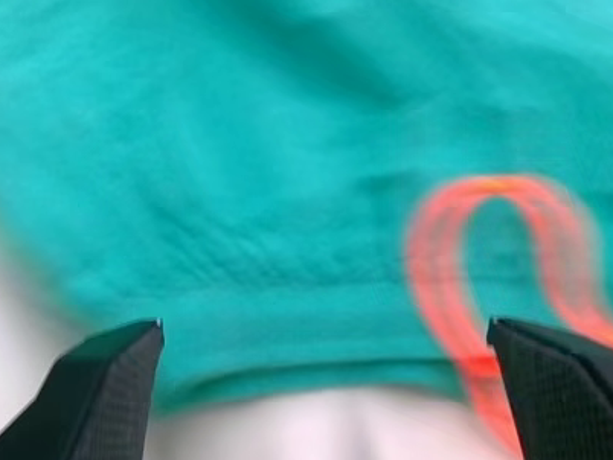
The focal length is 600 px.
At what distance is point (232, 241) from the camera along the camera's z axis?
0.153 m

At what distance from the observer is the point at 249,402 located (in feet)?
0.498

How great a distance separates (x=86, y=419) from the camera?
64mm

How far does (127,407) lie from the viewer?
7.9cm

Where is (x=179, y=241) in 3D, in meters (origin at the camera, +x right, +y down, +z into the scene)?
(-0.032, 0.003, 0.150)

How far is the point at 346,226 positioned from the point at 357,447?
59 millimetres

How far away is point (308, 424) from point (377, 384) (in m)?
0.022

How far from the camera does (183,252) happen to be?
5.89 inches

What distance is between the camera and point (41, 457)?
0.194 feet

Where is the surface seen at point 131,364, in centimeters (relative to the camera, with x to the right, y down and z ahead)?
(-2.4, 1.9, 8.2)

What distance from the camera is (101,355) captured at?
3.05 inches

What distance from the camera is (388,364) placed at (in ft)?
0.538

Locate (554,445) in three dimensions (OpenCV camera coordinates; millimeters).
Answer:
(34, 29, 82)

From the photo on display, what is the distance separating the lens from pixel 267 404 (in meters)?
0.153
